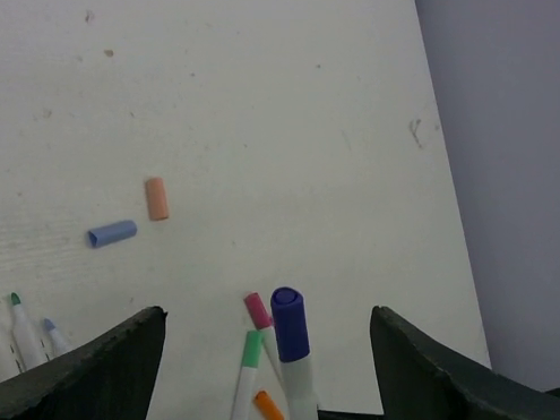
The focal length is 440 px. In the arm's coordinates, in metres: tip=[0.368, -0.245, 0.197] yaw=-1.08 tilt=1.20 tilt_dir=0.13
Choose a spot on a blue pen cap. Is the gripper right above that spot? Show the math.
Blue pen cap: at (287, 303)
Going straight down, the gripper lands at: (81, 324)
Offset right in the picture ≈ 0.010 m
Offset up in the picture ≈ 0.004 m
Picture right, in the arm's axes = (cos(yaw), sin(yaw)) = (cos(-1.08), sin(-1.08)) = (0.471, -0.882)
Picture up, in the arm's axes = (-sin(yaw), cos(yaw)) = (0.882, 0.471)
Move = offset right · picture right + offset up · picture up = 0.010 · (0.471, -0.882) + 0.004 · (0.882, 0.471) = (0.008, -0.007) m
Target = tip + move = (0.368, -0.245) + (0.008, -0.007) = (0.376, -0.252) m
Distance to move = √(0.008² + (-0.007)²) = 0.011 m
Lined up (within 0.02 m)? 0.011 < 0.02, so yes
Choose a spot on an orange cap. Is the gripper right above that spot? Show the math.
Orange cap: at (263, 401)
Going straight down, the gripper lands at: (81, 324)
Offset right in the picture ≈ 0.151 m
Offset up in the picture ≈ -0.060 m
Picture right, in the arm's axes = (cos(yaw), sin(yaw)) = (cos(-1.08), sin(-1.08)) = (0.471, -0.882)
Picture up, in the arm's axes = (-sin(yaw), cos(yaw)) = (0.882, 0.471)
Move = offset right · picture right + offset up · picture up = 0.151 · (0.471, -0.882) + (-0.060) · (0.882, 0.471) = (0.018, -0.161) m
Target = tip + move = (0.368, -0.245) + (0.018, -0.161) = (0.386, -0.406) m
Distance to move = √(0.018² + (-0.161)²) = 0.162 m
Lined up (within 0.02 m)? 0.162 ≥ 0.02, so no
